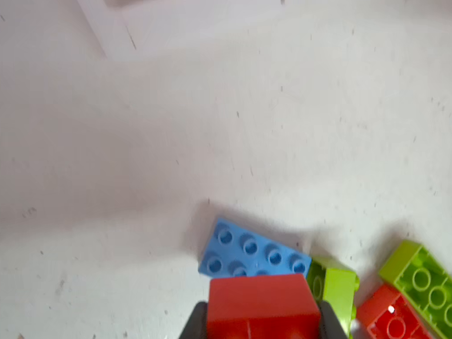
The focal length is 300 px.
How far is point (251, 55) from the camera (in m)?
0.210
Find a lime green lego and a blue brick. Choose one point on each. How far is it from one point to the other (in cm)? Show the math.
Lime green lego: at (412, 271), depth ≈ 19.8 cm
Blue brick: at (240, 252), depth ≈ 18.0 cm
Gap in the image plane ≈ 11.4 cm
Depth gap = 19.8 - 18.0 = 1.8 cm
Straight-line distance = √(gap in the image plane² + depth gap²) = √(11.4² + 1.8²) = 11.5 cm
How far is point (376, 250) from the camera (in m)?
0.216
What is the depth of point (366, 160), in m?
0.220
